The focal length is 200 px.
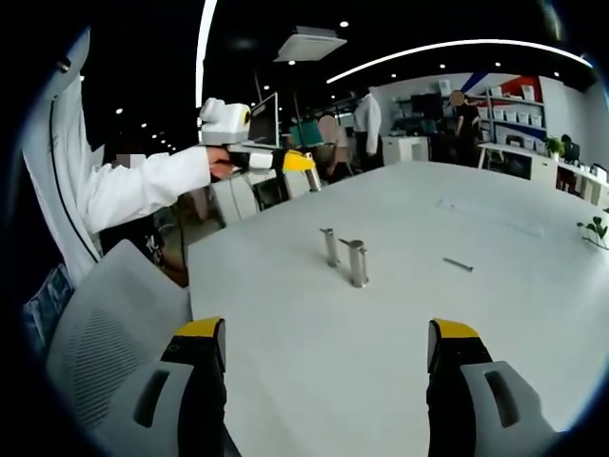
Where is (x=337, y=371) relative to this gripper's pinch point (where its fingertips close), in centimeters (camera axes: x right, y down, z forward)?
(1.6, 7.5, 3.9)

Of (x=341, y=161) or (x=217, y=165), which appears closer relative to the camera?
(x=217, y=165)

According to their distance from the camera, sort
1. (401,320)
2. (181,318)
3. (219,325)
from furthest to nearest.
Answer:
1. (181,318)
2. (401,320)
3. (219,325)

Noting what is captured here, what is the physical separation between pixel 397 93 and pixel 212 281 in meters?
6.262

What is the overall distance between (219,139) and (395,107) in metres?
6.032

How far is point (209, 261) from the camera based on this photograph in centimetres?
41.8

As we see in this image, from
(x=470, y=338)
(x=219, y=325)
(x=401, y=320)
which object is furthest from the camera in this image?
(x=401, y=320)

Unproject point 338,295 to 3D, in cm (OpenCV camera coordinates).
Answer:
(2.9, 8.5, 26.4)

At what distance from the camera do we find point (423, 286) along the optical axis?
9.43 inches

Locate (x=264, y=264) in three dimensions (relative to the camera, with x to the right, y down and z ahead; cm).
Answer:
(-10.0, 5.9, 36.9)

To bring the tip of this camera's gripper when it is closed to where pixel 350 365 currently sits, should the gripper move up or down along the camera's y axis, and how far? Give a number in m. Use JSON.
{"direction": "down", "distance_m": 0.070}

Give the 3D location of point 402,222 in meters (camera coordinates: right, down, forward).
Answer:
(0.184, -0.023, 0.411)

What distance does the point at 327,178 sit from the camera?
7.852ft

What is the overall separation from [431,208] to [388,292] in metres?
0.307

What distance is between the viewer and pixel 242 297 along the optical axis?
11.47 inches

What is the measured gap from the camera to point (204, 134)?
23.9cm

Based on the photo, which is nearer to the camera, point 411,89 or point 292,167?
point 292,167

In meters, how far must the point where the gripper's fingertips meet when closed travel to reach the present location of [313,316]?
0.121

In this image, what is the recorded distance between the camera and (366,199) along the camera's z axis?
1.891 feet

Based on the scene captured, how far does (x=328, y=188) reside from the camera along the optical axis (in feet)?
2.499

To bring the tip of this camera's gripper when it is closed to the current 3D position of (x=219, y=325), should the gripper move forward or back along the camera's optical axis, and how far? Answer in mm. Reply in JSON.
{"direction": "back", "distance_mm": 30}

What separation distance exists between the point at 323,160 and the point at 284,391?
2.356 metres

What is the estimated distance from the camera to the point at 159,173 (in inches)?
9.02

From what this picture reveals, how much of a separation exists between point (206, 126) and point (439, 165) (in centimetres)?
103.8

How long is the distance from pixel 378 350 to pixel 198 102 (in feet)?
16.742

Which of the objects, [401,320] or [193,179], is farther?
[193,179]

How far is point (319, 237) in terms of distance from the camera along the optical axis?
16.60 inches
